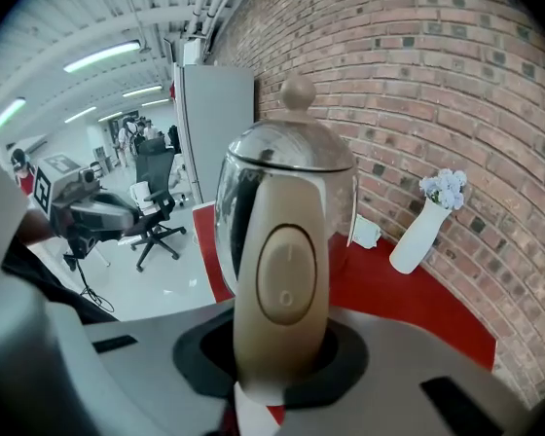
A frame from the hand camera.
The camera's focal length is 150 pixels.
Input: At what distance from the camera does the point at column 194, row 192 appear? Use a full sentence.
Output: From where the picture was taken, the point at column 194, row 192 is about 1098 mm away.
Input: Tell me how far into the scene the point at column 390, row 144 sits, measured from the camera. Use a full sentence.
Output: From the viewpoint of this photo, the point at column 390, row 144 is 395 mm away.
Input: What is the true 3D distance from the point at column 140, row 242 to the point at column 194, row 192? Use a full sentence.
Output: Measured point to point, the point at column 140, row 242 and the point at column 194, row 192 are 942 mm apart.
